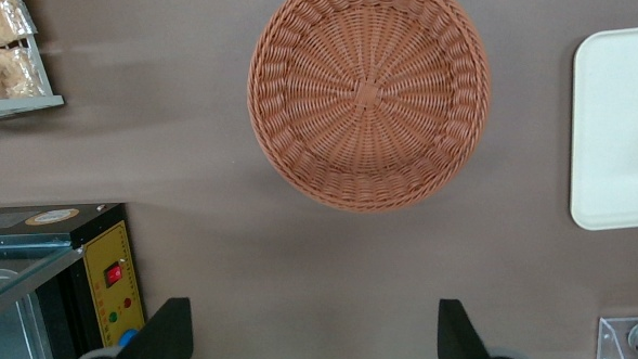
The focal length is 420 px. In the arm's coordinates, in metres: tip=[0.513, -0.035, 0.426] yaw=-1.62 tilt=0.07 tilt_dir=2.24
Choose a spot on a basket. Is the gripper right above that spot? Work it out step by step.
Basket: pixel (368, 89)
Spot straight below the gripper: (355, 144)
Gap right in the image ≈ 0.018 m
Gap up in the image ≈ 0.072 m
Image right, in the arm's axes = (cos(yaw), sin(yaw)) = (cos(-1.62), sin(-1.62)) = (-0.049, -0.999)
Image up, in the arm's axes = (-sin(yaw), cos(yaw)) = (0.999, -0.049)
Move = gap right · image right + gap up · image up = 0.018 · (-0.049, -0.999) + 0.072 · (0.999, -0.049) = (0.071, -0.022) m
Goal = tip + move = (0.513, -0.035) + (0.071, -0.022) = (0.584, -0.057) m
Distance to move = √(0.071² + (-0.022)²) = 0.074 m
Lined up (within 0.02 m)? 0.074 ≥ 0.02, so no
